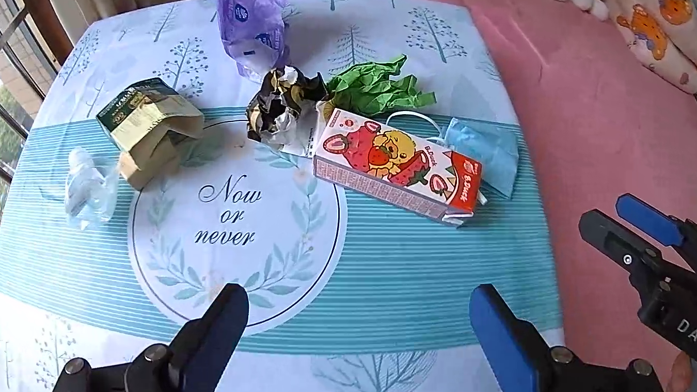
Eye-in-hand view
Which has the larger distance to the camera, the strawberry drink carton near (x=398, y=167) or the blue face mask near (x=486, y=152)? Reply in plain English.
Of the strawberry drink carton near (x=398, y=167) and the blue face mask near (x=486, y=152), the one farther from the camera is the blue face mask.
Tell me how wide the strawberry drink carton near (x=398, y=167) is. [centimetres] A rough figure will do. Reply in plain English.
Side to side, the width of the strawberry drink carton near (x=398, y=167) is about 6 centimetres.
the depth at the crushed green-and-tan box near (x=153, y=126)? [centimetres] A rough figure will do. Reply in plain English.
Seen from the camera, the crushed green-and-tan box near (x=153, y=126) lies at a depth of 22 centimetres.
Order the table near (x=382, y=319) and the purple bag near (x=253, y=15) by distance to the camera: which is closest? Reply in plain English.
Between the table near (x=382, y=319) and the purple bag near (x=253, y=15), the lens is nearest to the table.
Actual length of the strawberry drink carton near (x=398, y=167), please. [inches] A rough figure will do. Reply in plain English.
In real life, the strawberry drink carton near (x=398, y=167) is about 5 inches long.
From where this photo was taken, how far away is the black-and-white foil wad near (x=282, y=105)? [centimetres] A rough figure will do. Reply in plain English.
The camera sees the black-and-white foil wad near (x=282, y=105) at a depth of 25 centimetres.
